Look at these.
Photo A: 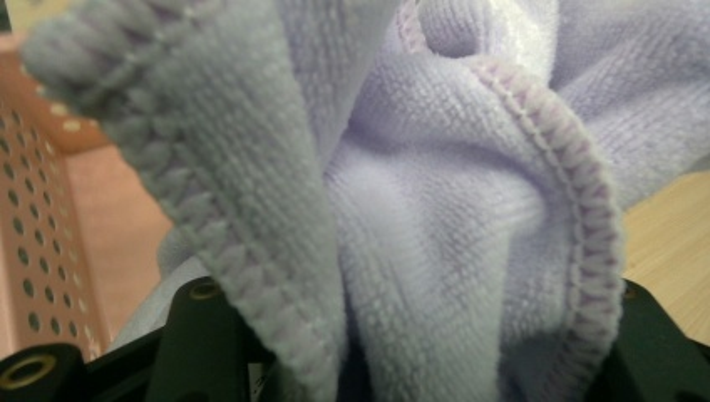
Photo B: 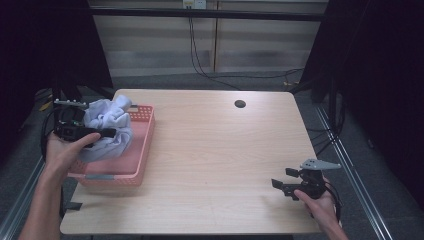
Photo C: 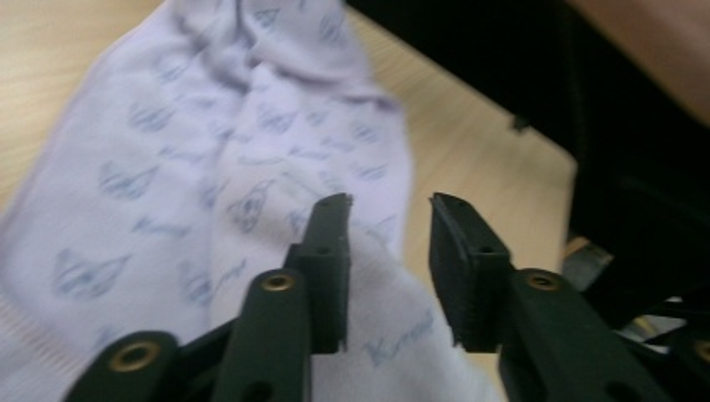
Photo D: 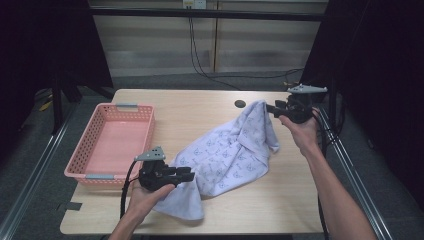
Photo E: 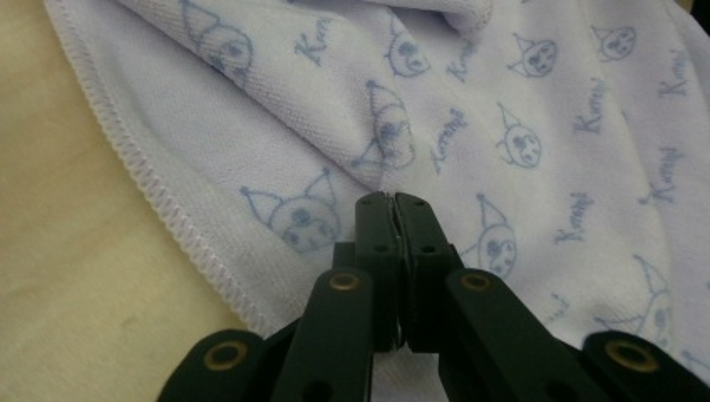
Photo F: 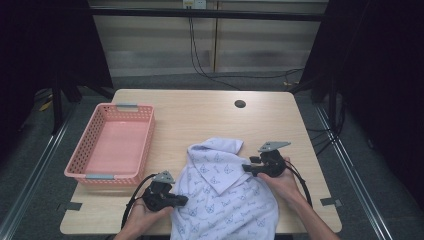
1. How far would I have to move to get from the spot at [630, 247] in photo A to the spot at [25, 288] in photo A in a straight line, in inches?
Approximately 17.5 inches.
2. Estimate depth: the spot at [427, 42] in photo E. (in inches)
Approximately 6.8 inches.
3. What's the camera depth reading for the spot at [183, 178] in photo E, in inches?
Approximately 3.7 inches.
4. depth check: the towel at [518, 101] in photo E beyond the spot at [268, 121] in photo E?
Yes.
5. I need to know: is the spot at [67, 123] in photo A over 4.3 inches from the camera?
Yes.
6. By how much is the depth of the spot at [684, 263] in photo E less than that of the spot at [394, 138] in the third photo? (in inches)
6.1 inches.
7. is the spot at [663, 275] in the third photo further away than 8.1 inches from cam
Yes.
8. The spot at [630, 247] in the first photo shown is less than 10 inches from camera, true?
No.
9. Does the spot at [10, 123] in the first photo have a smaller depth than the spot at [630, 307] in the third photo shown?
Yes.
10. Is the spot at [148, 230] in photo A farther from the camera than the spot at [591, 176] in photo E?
Yes.
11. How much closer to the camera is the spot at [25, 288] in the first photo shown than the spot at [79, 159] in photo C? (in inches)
2.2 inches.
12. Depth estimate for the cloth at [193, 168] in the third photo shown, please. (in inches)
Approximately 9.4 inches.
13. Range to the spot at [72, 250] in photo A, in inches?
Approximately 8.4 inches.
